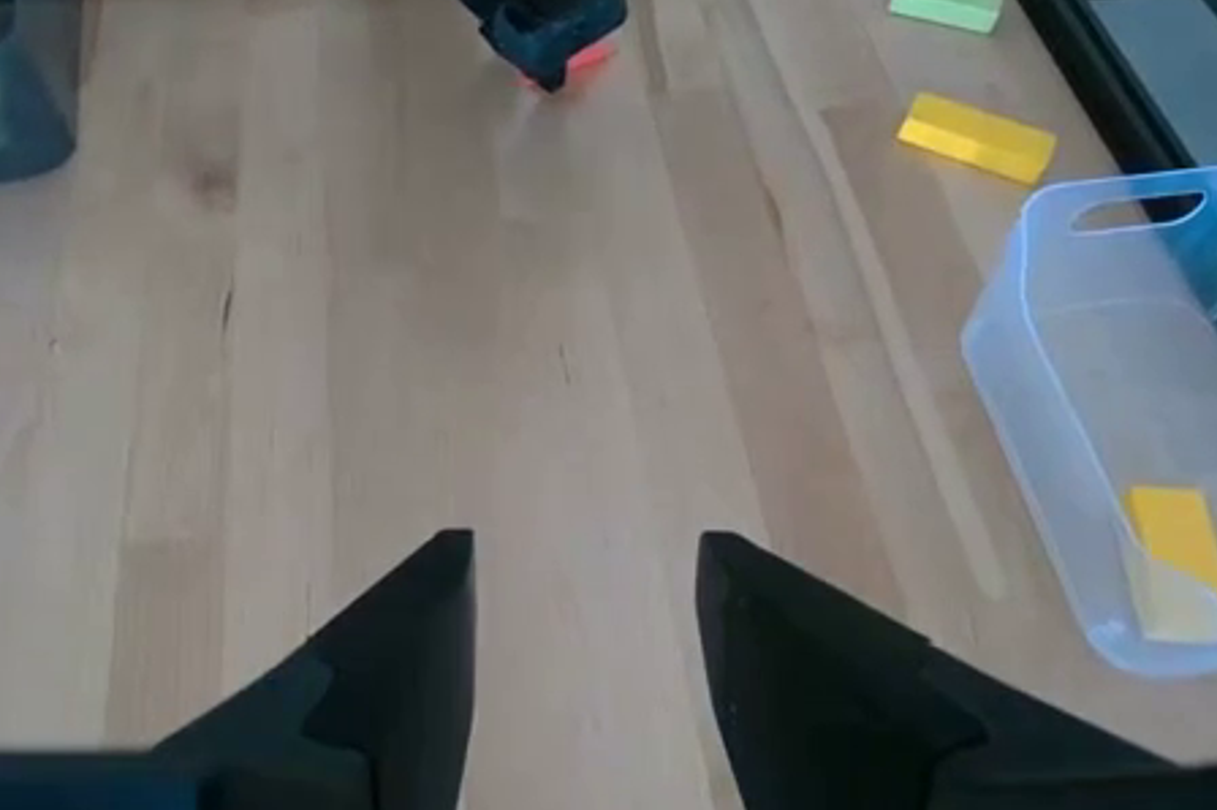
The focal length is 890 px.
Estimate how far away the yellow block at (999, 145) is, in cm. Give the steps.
Actual size ≈ 7.6 cm
Opposite edges: (908, 114), (1049, 162)
Size in pixels = √((1049 − 908)² + (162 − 114)²) = 149 px
Depth = focal length × actual size / size in pixels = 890 × 7.6 / 149 = 45.4 cm
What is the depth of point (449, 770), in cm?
9.3
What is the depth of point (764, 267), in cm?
45.0
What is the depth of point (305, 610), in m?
0.372
